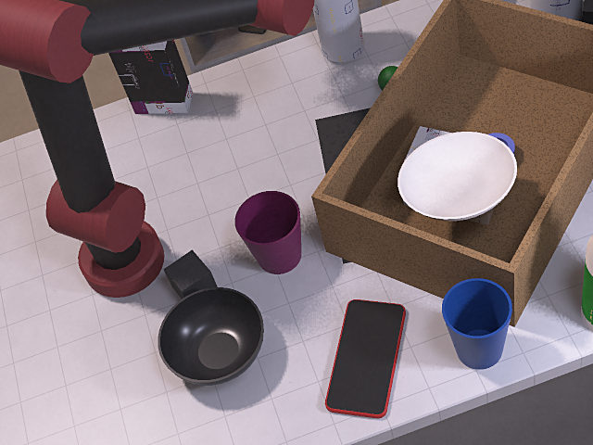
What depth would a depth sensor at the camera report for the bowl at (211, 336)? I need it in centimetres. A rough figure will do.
134 centimetres
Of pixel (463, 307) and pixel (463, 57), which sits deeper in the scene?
pixel (463, 57)
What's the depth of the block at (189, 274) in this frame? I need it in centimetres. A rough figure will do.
135 centimetres
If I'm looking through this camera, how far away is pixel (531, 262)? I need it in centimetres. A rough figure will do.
125 centimetres
